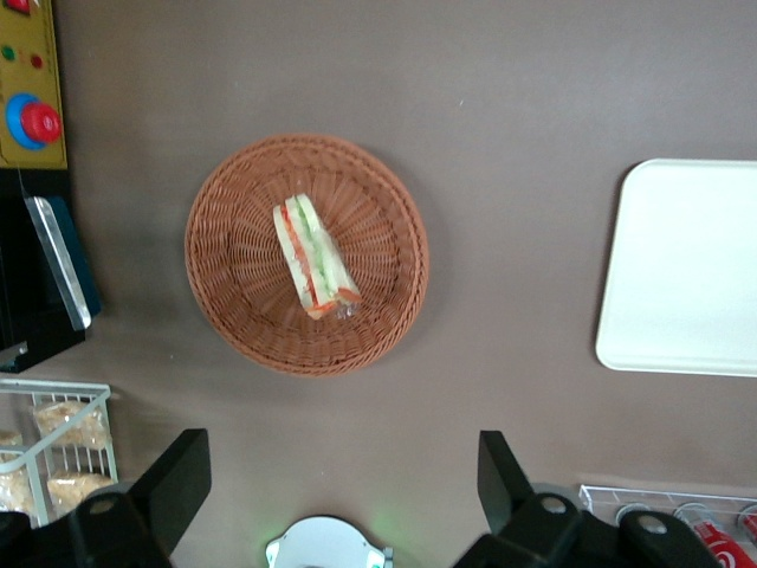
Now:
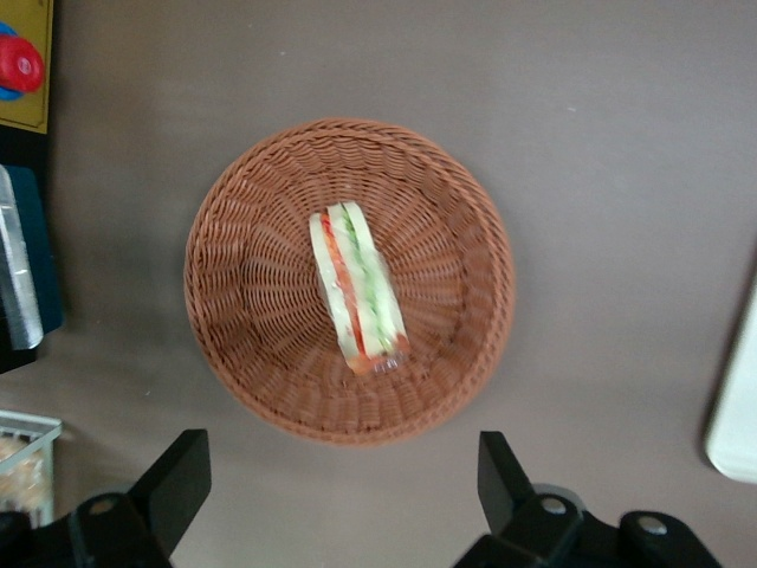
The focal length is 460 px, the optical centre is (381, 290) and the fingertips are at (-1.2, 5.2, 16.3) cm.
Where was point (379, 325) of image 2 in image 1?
[326, 284]
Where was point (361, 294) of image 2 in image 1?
[312, 262]
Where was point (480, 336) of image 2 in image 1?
[409, 284]
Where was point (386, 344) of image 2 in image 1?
[331, 297]
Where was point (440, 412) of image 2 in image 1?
[386, 343]
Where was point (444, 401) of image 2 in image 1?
[389, 335]
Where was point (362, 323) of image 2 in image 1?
[314, 283]
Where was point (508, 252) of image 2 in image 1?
[419, 220]
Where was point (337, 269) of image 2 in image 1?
[295, 246]
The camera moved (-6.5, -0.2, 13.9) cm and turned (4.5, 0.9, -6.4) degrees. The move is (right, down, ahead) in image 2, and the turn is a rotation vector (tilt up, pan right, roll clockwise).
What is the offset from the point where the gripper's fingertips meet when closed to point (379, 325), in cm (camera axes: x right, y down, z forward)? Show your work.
In image 1: (326, 284)
Lens distortion: small
Without the rotation = (326, 284) rotated by (-4.5, -0.9, 6.4) degrees = (318, 314)
Disparity in x = 318 - 379 = -61 px
Pixels from centre = 318 - 381 = -63 px
Depth = (focal length * move right - pixels from centre * move ahead) / disparity = (460 * (-6.5) - (-63) * 13.9) / (-61) = (-2990 - (-875.7)) / (-61) = -2114.3 / (-61) = 34.7 cm
Right of the camera = (x - centre x) * depth / focal length = (379 - 381) * 34.7 / 460 = -0.2 cm
Down from the camera = (y - centre y) * depth / focal length = (325 - 290) * 34.7 / 460 = 2.6 cm
Offset = (right, down, depth) - fingertips = (-0.2, 2.6, 34.7) - (-1.2, 5.2, 16.3) = (1.0, -2.6, 18.4) cm
Is that point where the fingertips would close? no
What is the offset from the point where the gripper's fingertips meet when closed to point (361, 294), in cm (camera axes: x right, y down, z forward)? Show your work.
In image 1: (312, 262)
Lens distortion: small
Without the rotation = (312, 262) rotated by (-4.5, -0.9, 6.4) degrees = (306, 290)
Disparity in x = 306 - 361 = -55 px
Pixels from centre = 306 - 381 = -75 px
Depth = (focal length * move right - pixels from centre * move ahead) / disparity = (460 * (-6.5) - (-75) * 13.9) / (-55) = (-2990 - (-1042.5)) / (-55) = -1947.5 / (-55) = 35.4 cm
Right of the camera = (x - centre x) * depth / focal length = (361 - 381) * 35.4 / 460 = -1.5 cm
Down from the camera = (y - centre y) * depth / focal length = (294 - 290) * 35.4 / 460 = 0.3 cm
Offset = (right, down, depth) - fingertips = (-1.5, 0.3, 35.4) - (-1.2, 5.2, 16.3) = (-0.3, -4.9, 19.1) cm
Is that point where the fingertips would close? no
